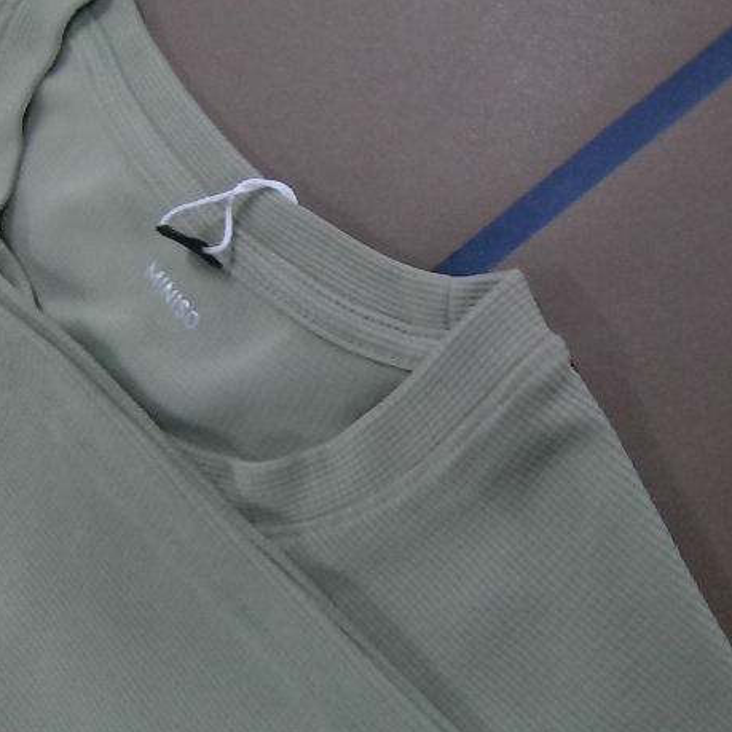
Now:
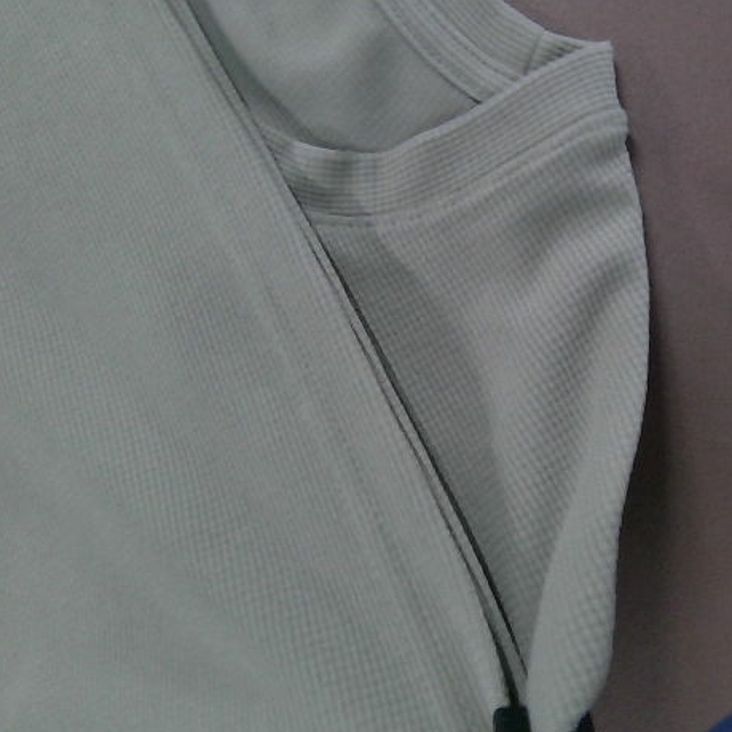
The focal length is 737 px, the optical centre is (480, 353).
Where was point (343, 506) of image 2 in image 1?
out of view
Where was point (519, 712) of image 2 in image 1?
out of view
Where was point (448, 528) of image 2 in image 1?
out of view
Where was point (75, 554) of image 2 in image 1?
out of view
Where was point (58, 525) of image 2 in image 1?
out of view
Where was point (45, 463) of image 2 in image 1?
out of view
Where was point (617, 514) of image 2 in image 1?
out of view
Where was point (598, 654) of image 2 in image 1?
out of view
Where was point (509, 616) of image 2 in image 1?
out of view
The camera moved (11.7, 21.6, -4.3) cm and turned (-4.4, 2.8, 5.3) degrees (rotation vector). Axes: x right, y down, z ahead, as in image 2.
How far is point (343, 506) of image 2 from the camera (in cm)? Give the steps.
Match in image 1: out of view, so can't triangulate
Depth ≈ 19.5 cm
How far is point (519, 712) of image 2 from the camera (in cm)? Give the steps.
Match in image 1: out of view, so can't triangulate
Depth ≈ 16.3 cm
